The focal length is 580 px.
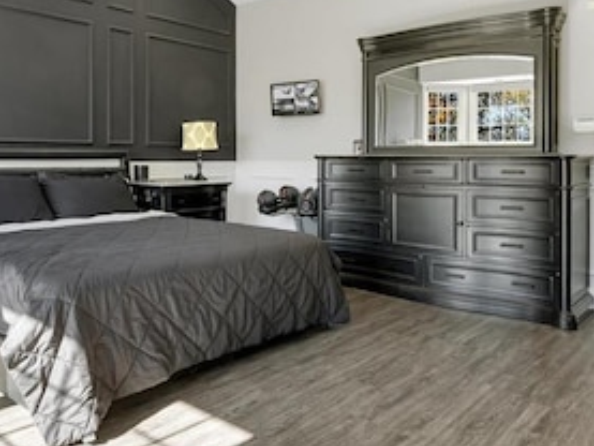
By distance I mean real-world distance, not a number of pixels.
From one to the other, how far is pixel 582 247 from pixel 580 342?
87 cm

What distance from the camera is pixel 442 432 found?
2.58 m

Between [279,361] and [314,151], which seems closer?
[279,361]

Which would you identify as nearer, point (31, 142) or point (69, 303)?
point (69, 303)

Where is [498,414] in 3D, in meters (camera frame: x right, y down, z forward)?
(0.81, 0.79, 2.79)

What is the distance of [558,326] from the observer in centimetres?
425

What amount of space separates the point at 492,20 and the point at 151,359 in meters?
3.67

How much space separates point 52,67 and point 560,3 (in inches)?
157

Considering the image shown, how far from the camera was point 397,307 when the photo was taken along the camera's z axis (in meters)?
4.53

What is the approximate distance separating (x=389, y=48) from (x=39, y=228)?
132 inches

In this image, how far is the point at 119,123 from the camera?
5.16m

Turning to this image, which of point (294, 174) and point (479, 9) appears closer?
point (479, 9)

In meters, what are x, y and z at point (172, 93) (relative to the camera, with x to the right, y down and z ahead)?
(-1.28, -1.32, 5.68)

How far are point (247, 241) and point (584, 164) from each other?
2531mm

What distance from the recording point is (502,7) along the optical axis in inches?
191

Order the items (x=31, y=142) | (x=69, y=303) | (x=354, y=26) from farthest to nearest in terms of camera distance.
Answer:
(x=354, y=26) → (x=31, y=142) → (x=69, y=303)

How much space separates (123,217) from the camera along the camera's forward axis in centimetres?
413

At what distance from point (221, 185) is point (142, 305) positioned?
329 cm

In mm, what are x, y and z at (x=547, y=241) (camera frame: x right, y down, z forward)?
(1589, 86, 4272)

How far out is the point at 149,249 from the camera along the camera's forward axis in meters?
2.99

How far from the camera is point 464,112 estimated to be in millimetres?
4988

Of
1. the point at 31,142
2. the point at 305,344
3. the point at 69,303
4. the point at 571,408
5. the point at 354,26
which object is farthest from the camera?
the point at 354,26

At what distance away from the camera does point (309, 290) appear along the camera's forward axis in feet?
11.8
